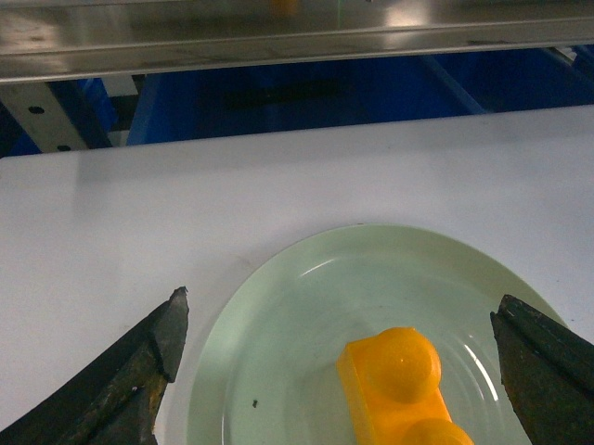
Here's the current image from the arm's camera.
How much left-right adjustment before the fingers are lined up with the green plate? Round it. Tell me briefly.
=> For the green plate: 2 cm to the left.
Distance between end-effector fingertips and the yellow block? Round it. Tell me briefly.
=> 5 cm in a straight line.
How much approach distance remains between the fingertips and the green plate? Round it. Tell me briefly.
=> Something like 7 cm.
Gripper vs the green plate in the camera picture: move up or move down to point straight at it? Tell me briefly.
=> Move the hand down.
